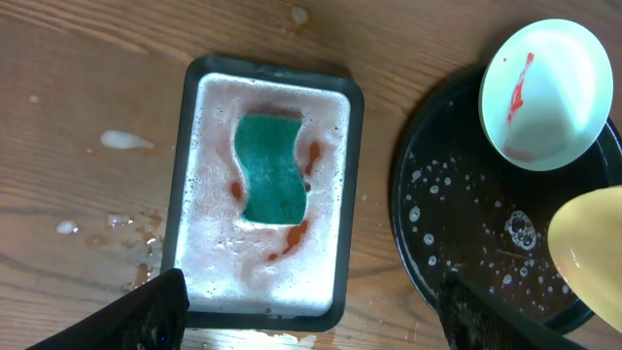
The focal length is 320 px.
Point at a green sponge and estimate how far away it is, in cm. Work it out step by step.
Location: (266, 132)
Edge pixels: (266, 116), (274, 223)
Size in the image = sqrt((274 - 266)**2 + (223 - 116)**2) = 107 px
Real size ~ 11.8 cm
Depth = focal length * real size / size in the image = 320 * 11.8 / 107 = 35.3 cm
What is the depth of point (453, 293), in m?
0.088
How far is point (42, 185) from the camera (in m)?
0.319
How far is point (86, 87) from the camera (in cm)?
33.1
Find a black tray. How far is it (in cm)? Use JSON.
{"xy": [443, 135], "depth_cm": 39.8}
